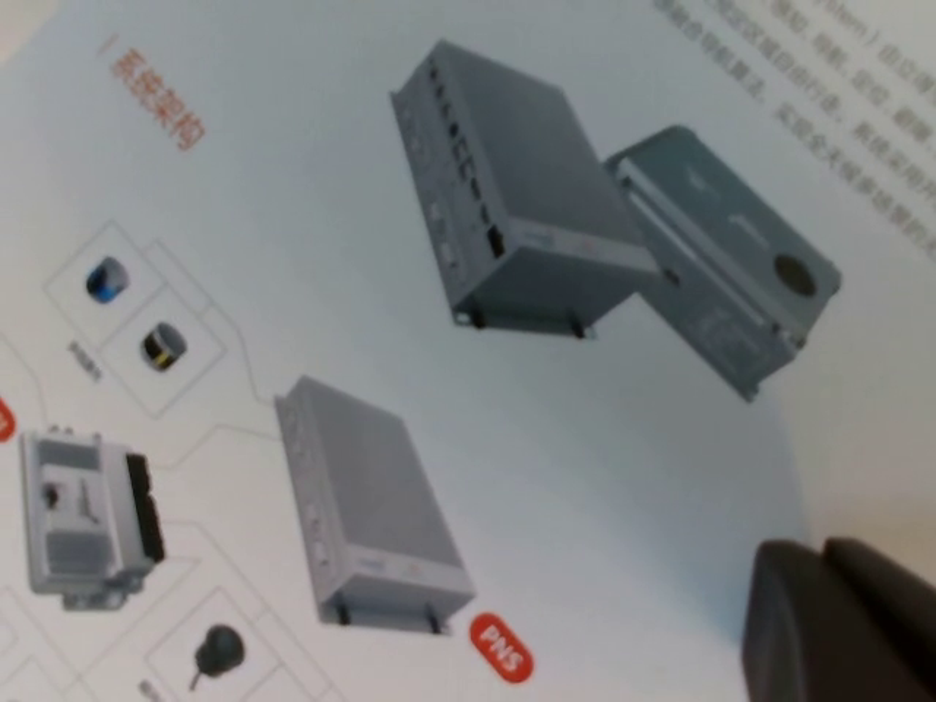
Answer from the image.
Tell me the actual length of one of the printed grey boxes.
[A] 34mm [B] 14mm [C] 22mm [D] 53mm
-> D
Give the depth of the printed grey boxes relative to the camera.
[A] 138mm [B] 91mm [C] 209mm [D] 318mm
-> A
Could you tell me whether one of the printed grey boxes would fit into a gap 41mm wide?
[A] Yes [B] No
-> A
